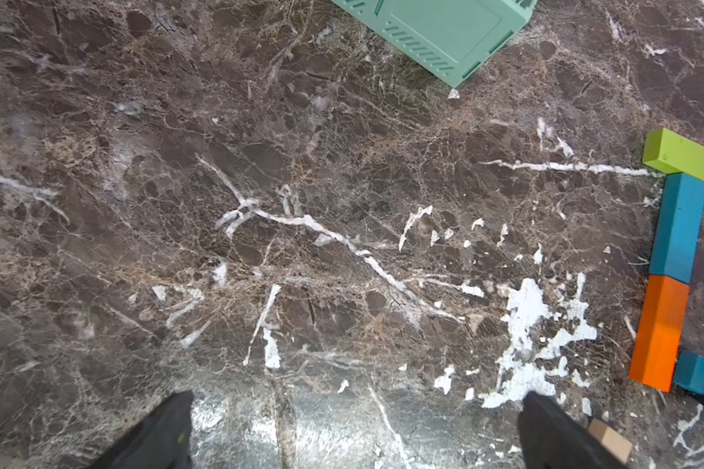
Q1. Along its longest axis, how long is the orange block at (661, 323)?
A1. 8.8 cm

